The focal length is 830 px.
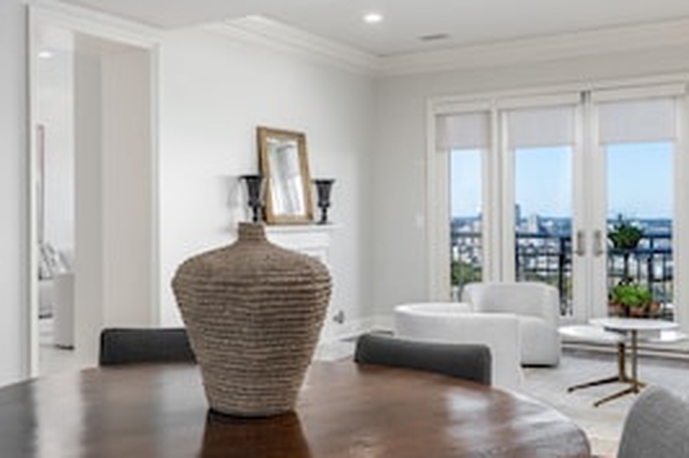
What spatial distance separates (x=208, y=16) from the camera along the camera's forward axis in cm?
500

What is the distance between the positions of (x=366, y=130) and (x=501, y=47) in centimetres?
143

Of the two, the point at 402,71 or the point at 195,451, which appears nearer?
the point at 195,451

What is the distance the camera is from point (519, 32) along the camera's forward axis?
759 cm

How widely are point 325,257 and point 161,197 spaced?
2.25 metres

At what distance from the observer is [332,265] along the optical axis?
300 inches

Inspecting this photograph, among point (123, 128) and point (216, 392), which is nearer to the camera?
point (216, 392)

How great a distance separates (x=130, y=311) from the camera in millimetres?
5441

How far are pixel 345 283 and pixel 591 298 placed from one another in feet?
6.94

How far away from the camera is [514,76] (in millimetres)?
8129

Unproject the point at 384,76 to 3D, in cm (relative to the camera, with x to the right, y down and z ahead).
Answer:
(34, -153, 864)

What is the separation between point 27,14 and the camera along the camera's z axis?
4197 millimetres

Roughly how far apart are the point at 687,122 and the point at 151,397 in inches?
256

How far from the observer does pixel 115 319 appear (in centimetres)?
548

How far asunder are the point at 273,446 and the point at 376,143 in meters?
7.19

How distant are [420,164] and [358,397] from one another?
21.5ft

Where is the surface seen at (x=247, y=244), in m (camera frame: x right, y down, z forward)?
(-0.23, 0.04, 1.90)

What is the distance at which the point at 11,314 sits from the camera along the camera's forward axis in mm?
4074

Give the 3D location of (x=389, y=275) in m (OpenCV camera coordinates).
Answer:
(0.40, 0.47, 8.60)

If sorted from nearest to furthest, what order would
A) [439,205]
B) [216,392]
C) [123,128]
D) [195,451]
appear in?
[195,451], [216,392], [123,128], [439,205]

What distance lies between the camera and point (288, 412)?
190cm

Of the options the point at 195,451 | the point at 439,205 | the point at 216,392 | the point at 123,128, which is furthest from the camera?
the point at 439,205
